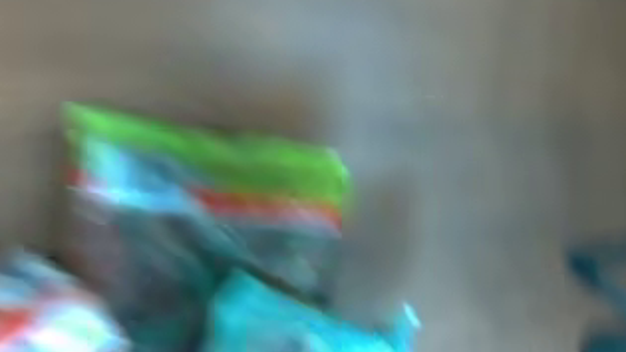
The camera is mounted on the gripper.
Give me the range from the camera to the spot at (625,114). 21.1 in
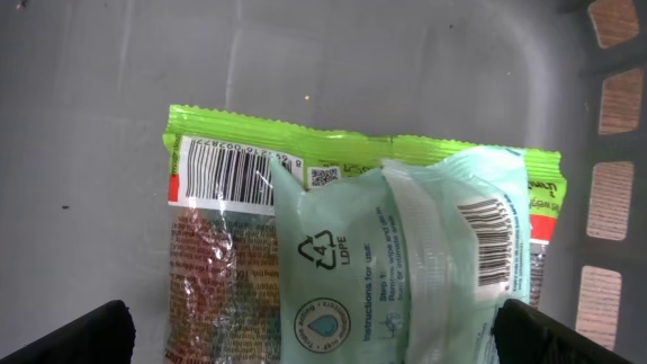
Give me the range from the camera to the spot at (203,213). 4.4 in
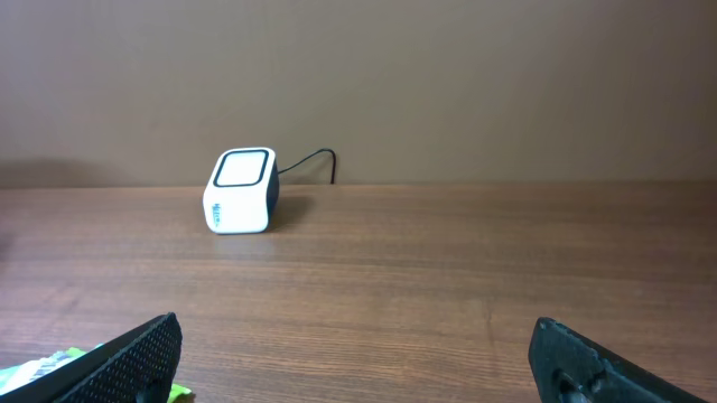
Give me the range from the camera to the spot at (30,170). 28.3 in
